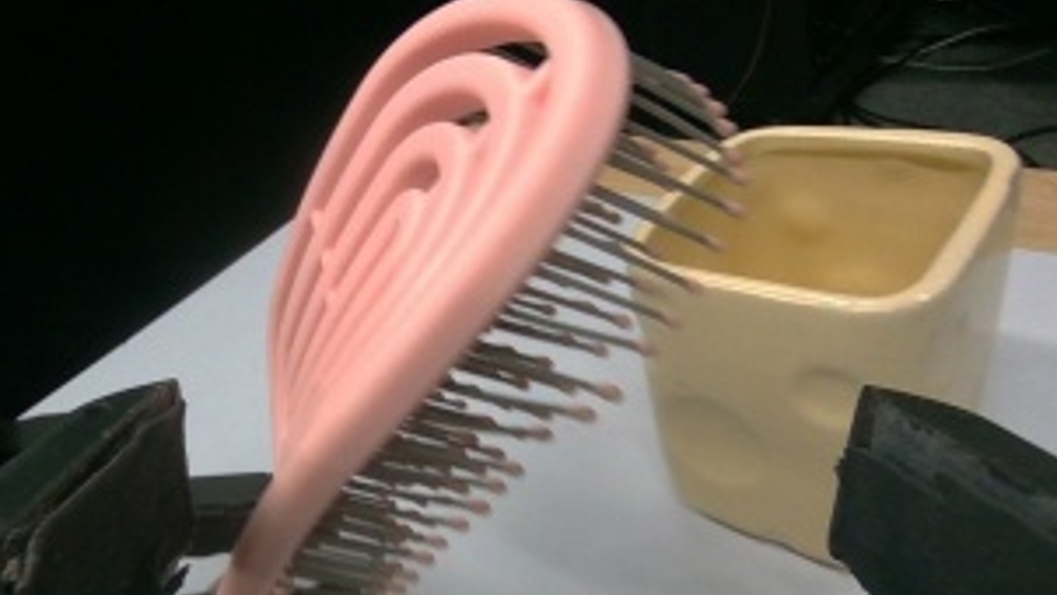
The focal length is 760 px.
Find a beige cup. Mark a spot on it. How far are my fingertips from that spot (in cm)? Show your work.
Where the fingertips would meet: pixel (492, 425), depth ≈ 11.2 cm
Beige cup: pixel (901, 309), depth ≈ 17.0 cm
Ahead = object depth - fingertip depth = 17.0 - 11.2 = 5.8 cm
Right of the fingertips ≈ 9.6 cm
Down from the fingertips ≈ -2.2 cm
Total distance = sqrt(ahead^2 + right^2 + down^2) = sqrt(5.8^2 + 9.6^2 + (-2.2)^2) = 11.4 cm
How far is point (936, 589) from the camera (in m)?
0.08
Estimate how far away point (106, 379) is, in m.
0.49
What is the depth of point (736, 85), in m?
1.42
